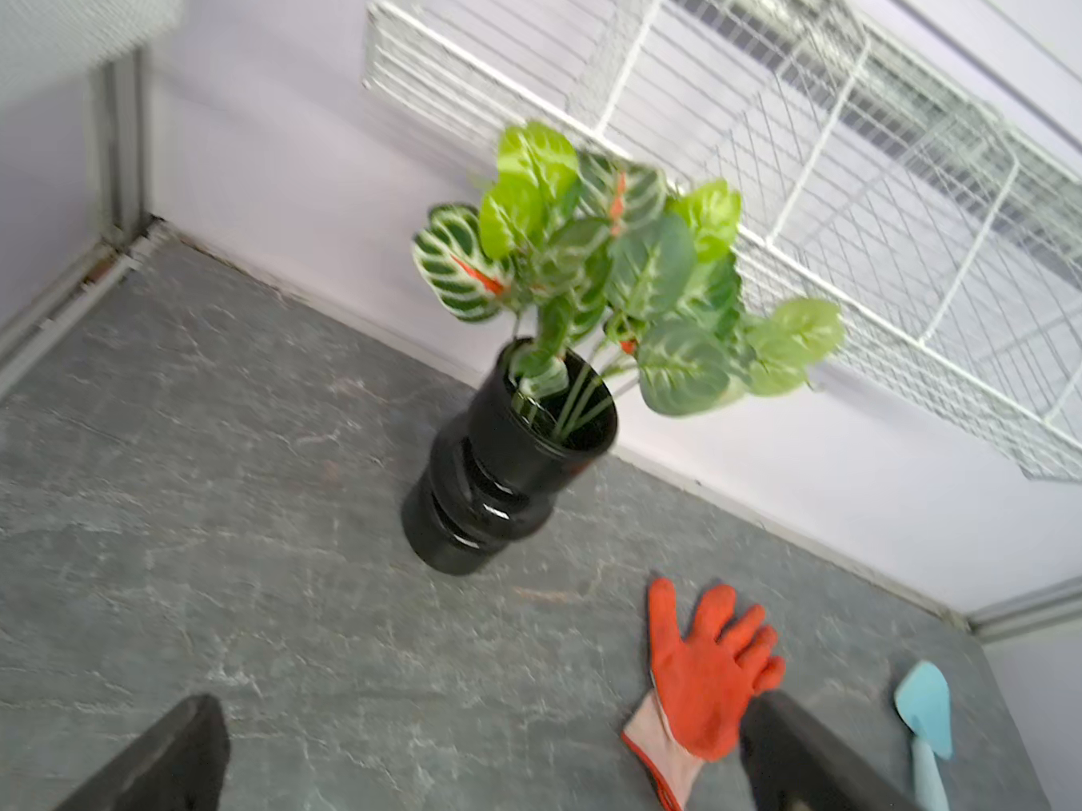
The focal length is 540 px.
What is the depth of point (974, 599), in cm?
74.9
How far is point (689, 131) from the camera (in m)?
0.401
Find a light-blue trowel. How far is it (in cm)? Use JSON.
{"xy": [922, 697], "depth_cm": 59.8}
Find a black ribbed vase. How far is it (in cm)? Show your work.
Position in the image: (479, 500)
Opposite edges: (445, 426), (552, 509)
Apparent size = √((552 − 445)² + (509 − 426)²) = 135 px
Real size ≈ 9.6 cm
Depth = focal length × real size ÷ apparent size = 540 × 9.6 ÷ 135 = 38.4 cm
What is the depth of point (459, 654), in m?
0.411
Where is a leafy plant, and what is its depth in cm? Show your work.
Position in the image: (586, 244)
Opposite edges: (498, 154), (719, 406)
Apparent size = √((719 − 498)² + (406 − 154)²) = 335 px
Real size ≈ 16.4 cm
Depth = focal length × real size ÷ apparent size = 540 × 16.4 ÷ 335 = 26.4 cm
